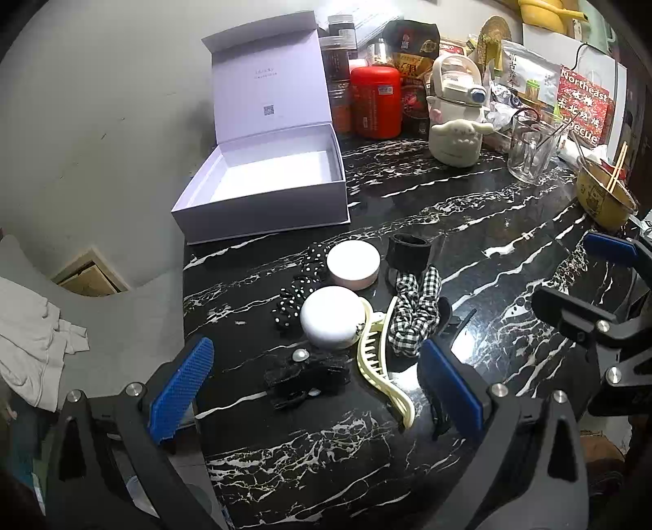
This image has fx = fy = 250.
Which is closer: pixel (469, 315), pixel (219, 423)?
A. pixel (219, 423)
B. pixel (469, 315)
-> A
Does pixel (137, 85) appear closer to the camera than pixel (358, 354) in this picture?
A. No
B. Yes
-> A
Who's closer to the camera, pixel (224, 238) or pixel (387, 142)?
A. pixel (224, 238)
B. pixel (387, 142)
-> A
